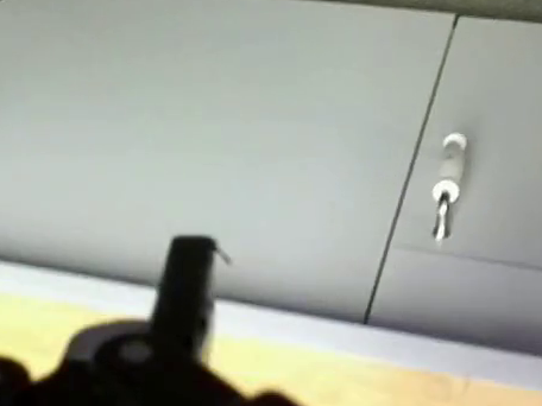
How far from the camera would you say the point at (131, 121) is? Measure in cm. About 83.1 centimeters.
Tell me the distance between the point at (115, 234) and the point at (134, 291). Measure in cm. Somewhere around 9.1 centimeters.
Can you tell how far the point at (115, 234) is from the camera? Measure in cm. The camera is 62.8 centimeters from the point at (115, 234).
